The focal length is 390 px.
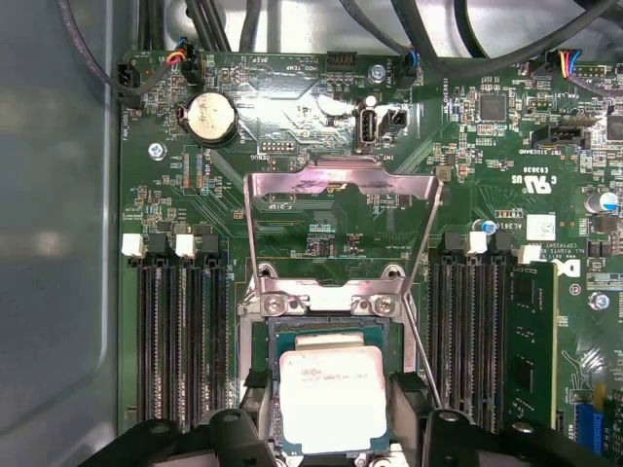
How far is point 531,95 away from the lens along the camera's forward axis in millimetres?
172

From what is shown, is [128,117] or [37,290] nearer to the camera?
[37,290]

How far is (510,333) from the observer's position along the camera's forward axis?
162 mm

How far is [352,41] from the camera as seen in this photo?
7.19 inches

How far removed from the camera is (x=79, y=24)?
0.458ft

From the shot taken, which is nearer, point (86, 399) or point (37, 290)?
point (37, 290)

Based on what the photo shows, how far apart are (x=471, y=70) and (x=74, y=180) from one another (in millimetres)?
164

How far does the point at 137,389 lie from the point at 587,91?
0.784ft

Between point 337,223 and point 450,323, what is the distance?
0.216 ft

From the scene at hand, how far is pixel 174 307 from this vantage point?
16.4 cm

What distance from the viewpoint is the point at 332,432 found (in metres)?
0.159

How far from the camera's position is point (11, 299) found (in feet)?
0.354

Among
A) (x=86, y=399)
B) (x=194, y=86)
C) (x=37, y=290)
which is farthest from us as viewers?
(x=194, y=86)

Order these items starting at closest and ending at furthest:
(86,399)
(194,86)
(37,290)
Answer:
(37,290) → (86,399) → (194,86)

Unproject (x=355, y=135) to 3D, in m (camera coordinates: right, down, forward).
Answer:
(0.019, -0.045, 0.169)

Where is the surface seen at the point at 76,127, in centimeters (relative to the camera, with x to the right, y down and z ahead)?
(-8.5, -4.0, 13.8)

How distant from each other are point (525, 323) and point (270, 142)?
0.129 m

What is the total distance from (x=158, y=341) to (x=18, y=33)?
118 millimetres

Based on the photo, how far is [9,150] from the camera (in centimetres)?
10.7

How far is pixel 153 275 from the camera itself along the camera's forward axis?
16.2cm

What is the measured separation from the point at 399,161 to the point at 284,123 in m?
0.053

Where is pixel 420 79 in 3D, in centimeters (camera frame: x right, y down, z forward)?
(4.8, -7.1, 17.0)

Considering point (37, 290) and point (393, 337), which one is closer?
point (37, 290)
